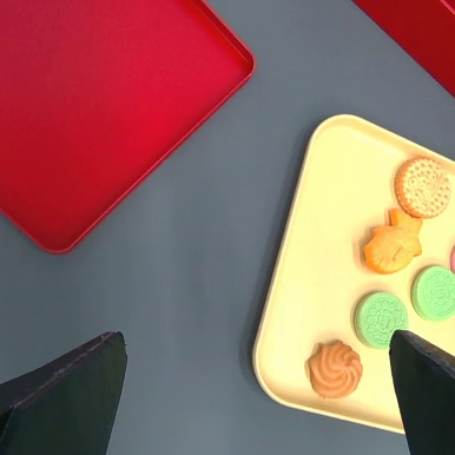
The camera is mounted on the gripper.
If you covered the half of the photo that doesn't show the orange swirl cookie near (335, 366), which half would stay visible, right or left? right
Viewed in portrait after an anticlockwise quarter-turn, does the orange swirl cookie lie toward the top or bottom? top
